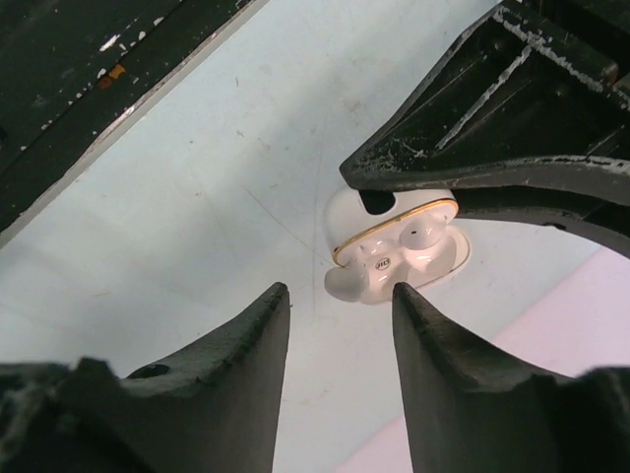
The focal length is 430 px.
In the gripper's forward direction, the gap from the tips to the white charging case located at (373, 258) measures 2.0 cm.
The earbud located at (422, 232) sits 3.9 cm from the gripper's fingertips.
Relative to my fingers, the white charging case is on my right.
